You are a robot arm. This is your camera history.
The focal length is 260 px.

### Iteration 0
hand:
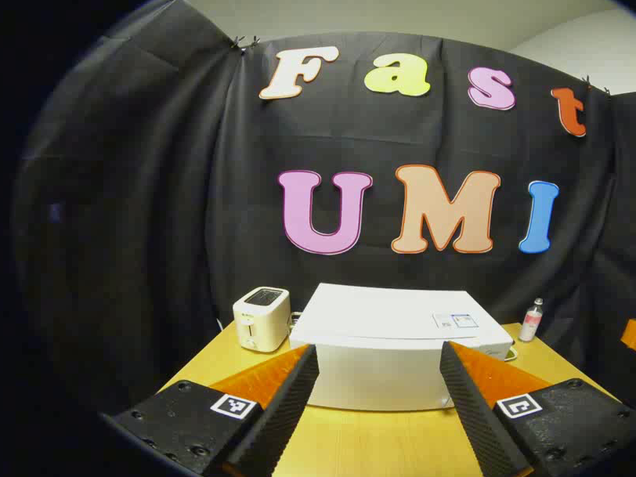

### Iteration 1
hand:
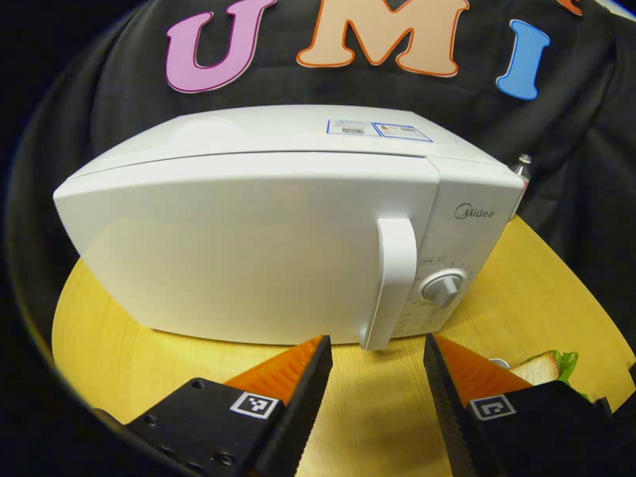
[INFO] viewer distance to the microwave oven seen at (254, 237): 157 millimeters.
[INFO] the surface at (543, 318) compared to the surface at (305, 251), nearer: The surface at (305, 251).

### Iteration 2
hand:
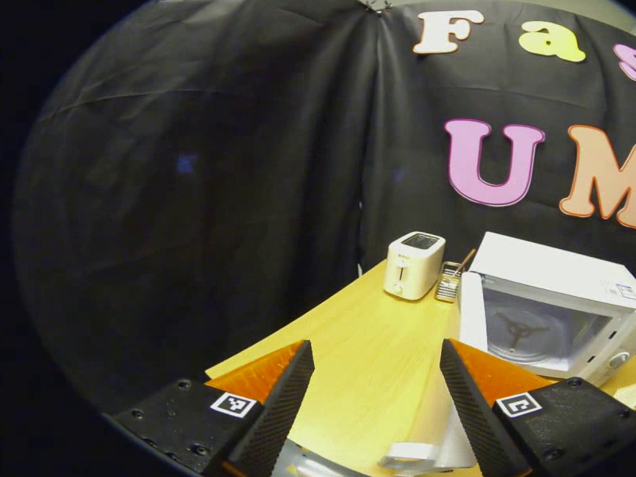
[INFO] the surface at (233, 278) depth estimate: 636 millimeters.
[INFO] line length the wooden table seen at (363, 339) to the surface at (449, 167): 645 millimeters.

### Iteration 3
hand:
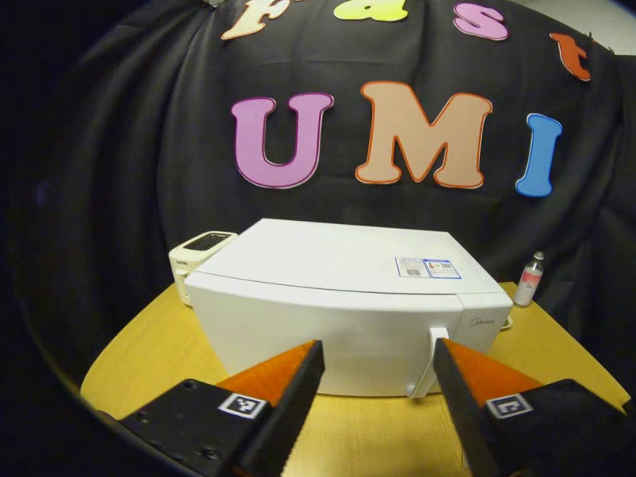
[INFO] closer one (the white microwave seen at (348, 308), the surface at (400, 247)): The white microwave seen at (348, 308).
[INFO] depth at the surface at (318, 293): 259 millimeters.
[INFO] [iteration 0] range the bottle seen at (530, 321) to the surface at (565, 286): 305 millimeters.
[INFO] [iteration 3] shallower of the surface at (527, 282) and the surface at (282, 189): The surface at (527, 282).
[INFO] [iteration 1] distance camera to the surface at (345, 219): 144 millimeters.
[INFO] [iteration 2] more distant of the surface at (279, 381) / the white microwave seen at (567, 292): The white microwave seen at (567, 292).
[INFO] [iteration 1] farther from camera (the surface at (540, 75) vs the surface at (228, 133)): The surface at (540, 75).
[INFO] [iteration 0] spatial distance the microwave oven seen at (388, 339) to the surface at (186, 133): 907 millimeters.
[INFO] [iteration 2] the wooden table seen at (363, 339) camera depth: 496 millimeters.
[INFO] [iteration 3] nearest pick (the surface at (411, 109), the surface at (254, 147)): The surface at (411, 109).
